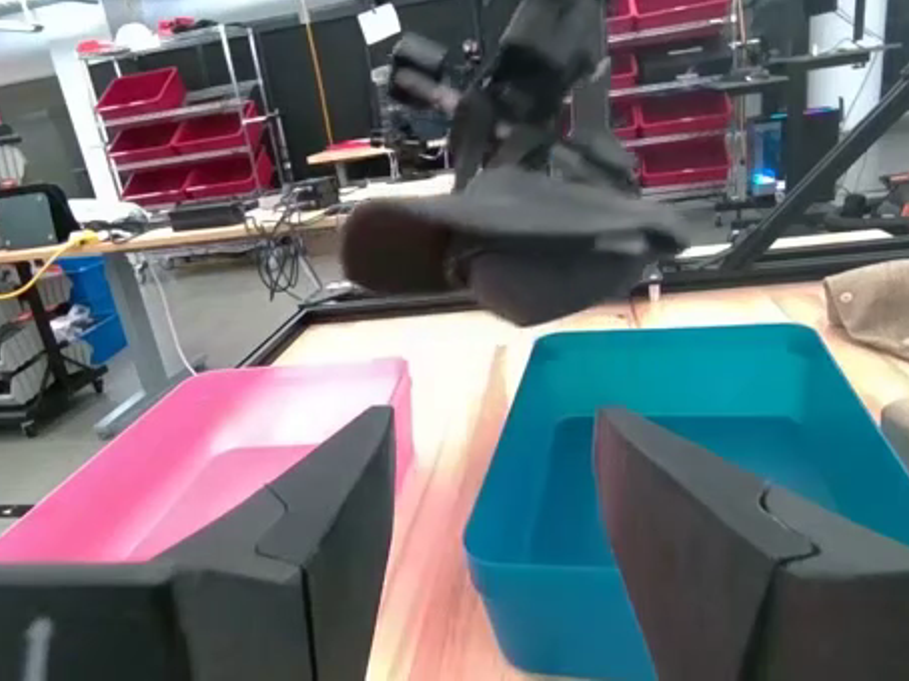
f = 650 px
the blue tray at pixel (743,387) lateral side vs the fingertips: right
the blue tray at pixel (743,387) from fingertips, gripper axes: right by 0.207 m, down by 0.144 m and forward by 0.325 m
